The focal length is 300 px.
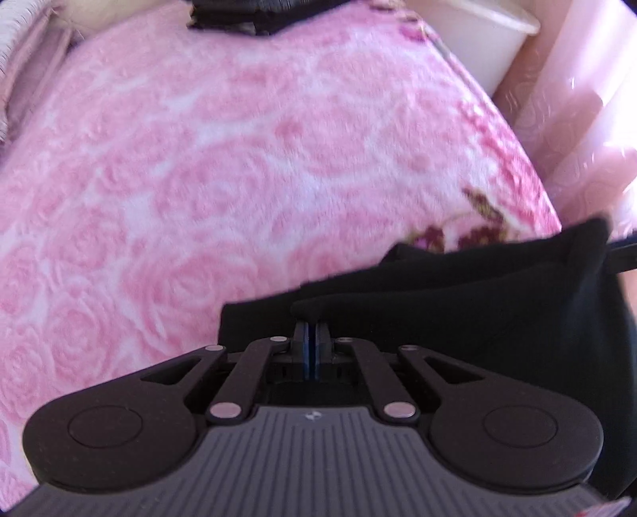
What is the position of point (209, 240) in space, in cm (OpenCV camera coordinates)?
(-8.2, -1.4, 21.3)

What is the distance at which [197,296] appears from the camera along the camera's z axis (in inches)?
7.80

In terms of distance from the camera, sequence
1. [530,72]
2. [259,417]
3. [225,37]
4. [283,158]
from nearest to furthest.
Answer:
[259,417] < [283,158] < [225,37] < [530,72]

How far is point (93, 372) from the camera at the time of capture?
17.7 centimetres

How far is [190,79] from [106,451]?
0.39 metres

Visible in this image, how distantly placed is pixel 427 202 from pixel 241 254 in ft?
0.48

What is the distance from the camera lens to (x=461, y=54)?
60.2cm

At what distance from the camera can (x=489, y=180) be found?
0.750 feet

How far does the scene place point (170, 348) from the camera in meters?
0.18

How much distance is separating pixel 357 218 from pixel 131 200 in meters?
0.20

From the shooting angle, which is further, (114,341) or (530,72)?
(530,72)

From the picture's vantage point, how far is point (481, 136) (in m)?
0.25

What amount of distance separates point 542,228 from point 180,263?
1.018 ft

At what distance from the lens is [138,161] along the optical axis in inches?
9.84

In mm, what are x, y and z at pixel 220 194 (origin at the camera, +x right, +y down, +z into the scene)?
(-79, -53, 227)

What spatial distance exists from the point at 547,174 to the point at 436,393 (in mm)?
941

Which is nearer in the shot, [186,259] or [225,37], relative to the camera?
[186,259]

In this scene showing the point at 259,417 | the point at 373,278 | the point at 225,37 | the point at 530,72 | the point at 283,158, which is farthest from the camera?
the point at 530,72

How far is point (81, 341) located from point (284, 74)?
332mm

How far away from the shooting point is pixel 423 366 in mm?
83

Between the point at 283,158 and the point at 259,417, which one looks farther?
the point at 283,158

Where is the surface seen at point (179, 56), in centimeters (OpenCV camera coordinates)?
(-20.6, -30.1, 32.8)

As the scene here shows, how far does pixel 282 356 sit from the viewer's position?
0.10 meters
